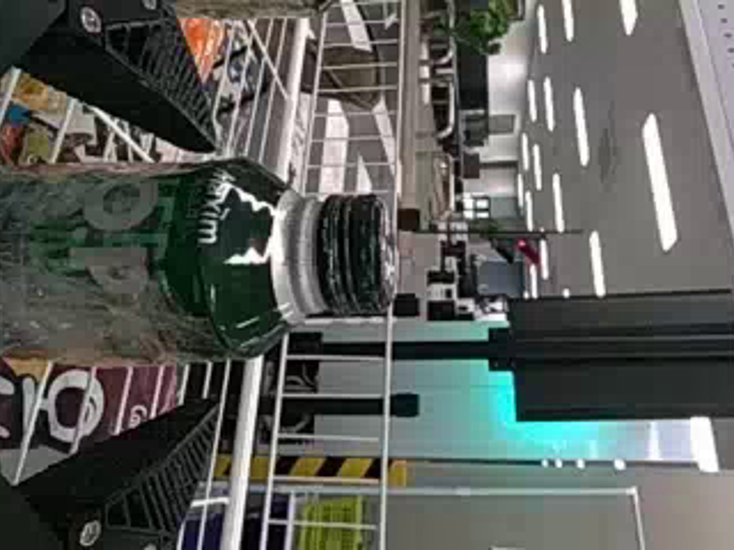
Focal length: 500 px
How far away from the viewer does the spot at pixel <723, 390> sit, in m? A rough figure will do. 1.14
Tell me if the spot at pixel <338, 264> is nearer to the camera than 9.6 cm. no
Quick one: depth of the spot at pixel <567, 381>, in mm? 1216
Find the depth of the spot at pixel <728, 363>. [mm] 1153
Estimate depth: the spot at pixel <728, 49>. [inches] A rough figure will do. 15
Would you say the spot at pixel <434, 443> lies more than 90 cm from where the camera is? yes
